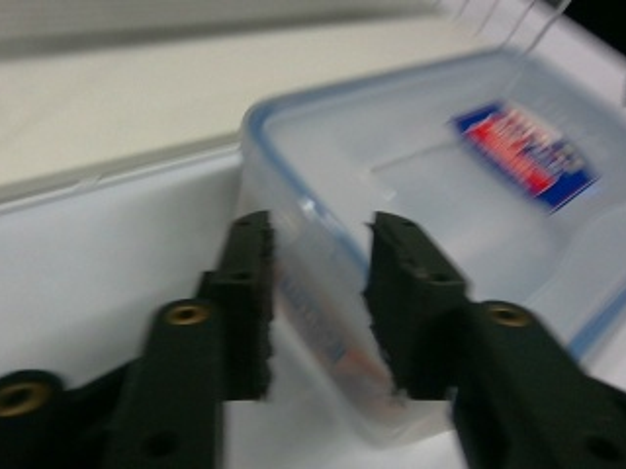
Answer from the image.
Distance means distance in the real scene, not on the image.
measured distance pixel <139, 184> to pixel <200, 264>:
5.0 cm
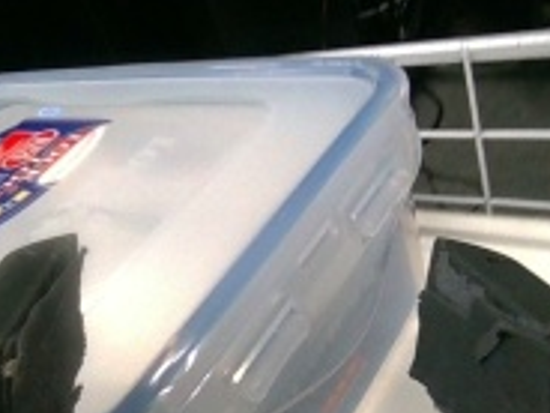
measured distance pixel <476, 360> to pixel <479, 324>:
0.5 cm
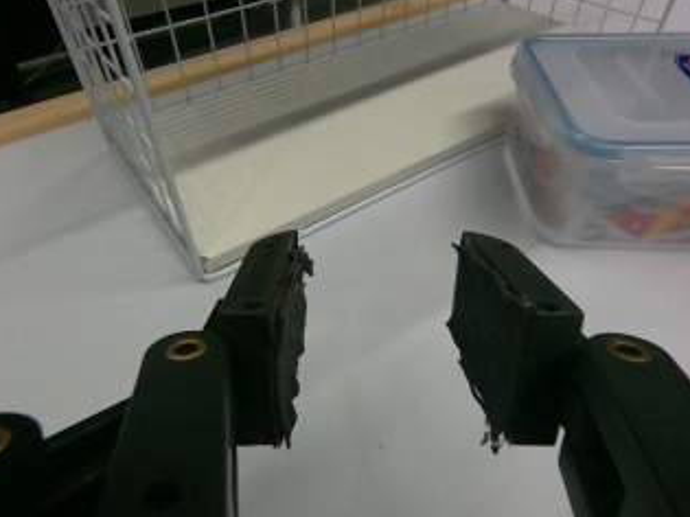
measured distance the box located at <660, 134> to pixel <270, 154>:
20.8 cm
